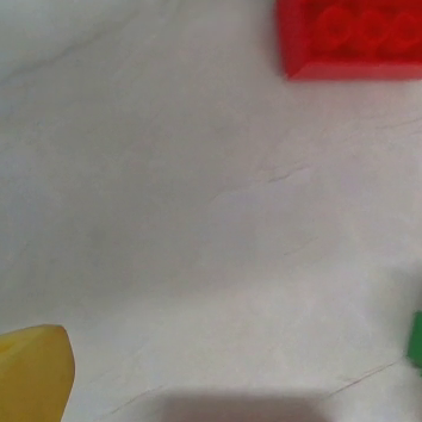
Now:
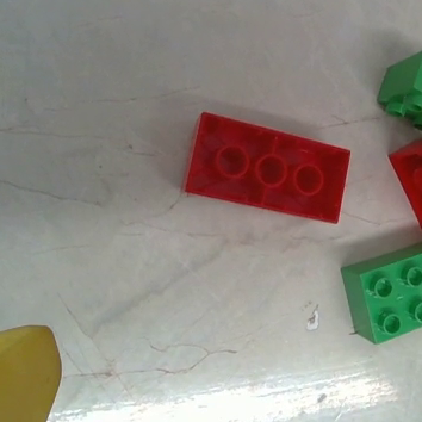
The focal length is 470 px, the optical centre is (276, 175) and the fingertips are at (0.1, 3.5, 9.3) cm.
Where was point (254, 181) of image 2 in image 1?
out of view
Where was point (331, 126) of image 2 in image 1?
[340, 391]
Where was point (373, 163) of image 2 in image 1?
out of view
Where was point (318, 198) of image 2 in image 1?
out of view
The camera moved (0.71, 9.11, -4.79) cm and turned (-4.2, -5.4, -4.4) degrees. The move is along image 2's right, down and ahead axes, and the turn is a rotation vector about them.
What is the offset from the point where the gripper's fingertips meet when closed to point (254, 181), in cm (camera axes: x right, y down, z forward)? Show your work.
Match in image 1: out of view, so can't triangulate
Estimated depth ≈ 18.6 cm
Right of the camera = (x − centre x) × depth / focal length = (254 − 276) × 18.6 / 470 = -0.9 cm
Down from the camera = (y − centre y) × depth / focal length = (181 − 175) × 18.6 / 470 = 0.2 cm
Offset = (right, down, depth) − fingertips = (-0.9, 0.2, 18.6) − (0.1, 3.5, 9.3) = (-1.0, -3.3, 9.3) cm
Would closing now pinch that exact spot? no
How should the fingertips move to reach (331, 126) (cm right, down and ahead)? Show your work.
Match in image 1: (340, 391)
Lens distortion: small
Corrected for the turn = (340, 391) rotated by (4.2, 5.4, 4.4) degrees = (368, 359)
Parallax in y = 359 − 126 = 233 px
Pixels from centre = 359 − 175 = 184 px
Depth = (focal length × move down − pixels from centre × move ahead) / parallax = (470 × 9.11 − 184 × (-4.79)) / 233 = (4281.7 − (-881.36)) / 233 = 5163.06 / 233 = 22.2 cm
Right of the camera = (x − centre x) × depth / focal length = (331 − 276) × 22.2 / 470 = 2.6 cm
Down from the camera = (y − centre y) × depth / focal length = (126 − 175) × 22.2 / 470 = -2.3 cm
Offset = (right, down, depth) − fingertips = (2.6, -2.3, 22.2) − (0.1, 3.5, 9.3) = (2.5, -5.8, 12.9) cm
Would closing now pinch that exact spot? no
